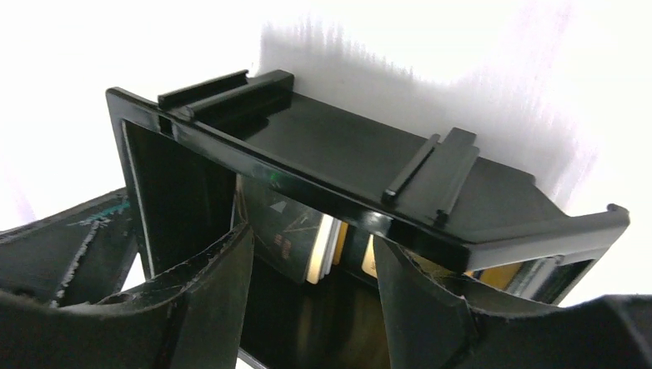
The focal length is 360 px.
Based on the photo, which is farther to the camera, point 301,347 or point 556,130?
point 301,347

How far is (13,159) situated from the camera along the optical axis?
0.440 meters

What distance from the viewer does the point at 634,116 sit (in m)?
0.122

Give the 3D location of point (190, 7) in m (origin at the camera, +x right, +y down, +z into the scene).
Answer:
(-0.074, -0.096, 0.195)

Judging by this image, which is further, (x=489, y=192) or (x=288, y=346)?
(x=288, y=346)

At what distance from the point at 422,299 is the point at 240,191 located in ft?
0.433

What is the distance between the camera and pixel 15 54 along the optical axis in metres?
0.321

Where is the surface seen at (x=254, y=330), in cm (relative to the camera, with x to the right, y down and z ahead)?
(-3.4, 6.9, 16.7)

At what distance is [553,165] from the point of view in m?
0.140

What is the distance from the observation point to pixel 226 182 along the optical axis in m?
0.189

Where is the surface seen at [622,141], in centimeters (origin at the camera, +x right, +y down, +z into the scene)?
(10.2, -1.5, 12.6)

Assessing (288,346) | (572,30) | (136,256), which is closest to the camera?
(572,30)

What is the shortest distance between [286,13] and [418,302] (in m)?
0.142

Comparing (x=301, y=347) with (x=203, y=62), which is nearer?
(x=301, y=347)

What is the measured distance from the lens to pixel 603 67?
0.120 metres

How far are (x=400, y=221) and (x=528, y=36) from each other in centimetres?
8.5

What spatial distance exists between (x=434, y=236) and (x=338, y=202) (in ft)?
0.090

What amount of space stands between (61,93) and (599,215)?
0.384 metres

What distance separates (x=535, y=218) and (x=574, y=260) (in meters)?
0.019

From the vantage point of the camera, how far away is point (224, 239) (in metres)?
0.121

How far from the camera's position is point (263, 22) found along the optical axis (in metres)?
0.177

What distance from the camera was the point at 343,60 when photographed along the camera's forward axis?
0.164 metres

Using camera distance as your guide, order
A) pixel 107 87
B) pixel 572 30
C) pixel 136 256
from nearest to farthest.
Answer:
1. pixel 572 30
2. pixel 136 256
3. pixel 107 87
